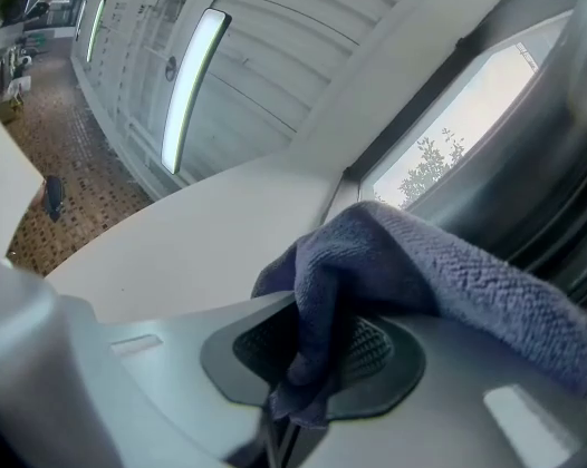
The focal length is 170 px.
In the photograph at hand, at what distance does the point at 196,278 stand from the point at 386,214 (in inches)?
10.24

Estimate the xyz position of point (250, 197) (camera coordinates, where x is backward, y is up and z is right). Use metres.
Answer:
(-0.394, 0.084, -0.103)

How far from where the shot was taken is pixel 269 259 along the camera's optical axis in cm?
32.5

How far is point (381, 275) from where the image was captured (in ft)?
0.24

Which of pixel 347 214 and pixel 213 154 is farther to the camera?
pixel 213 154

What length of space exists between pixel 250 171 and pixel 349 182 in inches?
18.61

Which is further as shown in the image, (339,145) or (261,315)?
(339,145)

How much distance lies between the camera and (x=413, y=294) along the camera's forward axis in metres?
0.07

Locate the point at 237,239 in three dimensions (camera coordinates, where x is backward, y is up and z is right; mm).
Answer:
(-314, -10, -104)

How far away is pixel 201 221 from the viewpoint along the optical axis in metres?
0.29

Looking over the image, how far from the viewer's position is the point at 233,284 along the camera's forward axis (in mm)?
263

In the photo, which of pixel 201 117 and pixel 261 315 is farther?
pixel 201 117

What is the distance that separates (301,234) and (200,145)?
164.7 centimetres

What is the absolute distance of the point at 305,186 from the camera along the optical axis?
22.15 inches

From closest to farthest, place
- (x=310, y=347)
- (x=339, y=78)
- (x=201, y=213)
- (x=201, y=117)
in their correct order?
(x=310, y=347) < (x=201, y=213) < (x=339, y=78) < (x=201, y=117)

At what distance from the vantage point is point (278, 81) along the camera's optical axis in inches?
35.88

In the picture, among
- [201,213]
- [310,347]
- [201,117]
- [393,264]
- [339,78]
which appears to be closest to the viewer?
[393,264]

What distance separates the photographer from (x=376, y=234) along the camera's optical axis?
0.240 ft

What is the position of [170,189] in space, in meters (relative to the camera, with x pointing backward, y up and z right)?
(-1.752, 0.472, -1.452)

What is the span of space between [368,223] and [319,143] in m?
0.94

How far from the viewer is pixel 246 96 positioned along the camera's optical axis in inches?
41.24

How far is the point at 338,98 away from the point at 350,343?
987 mm
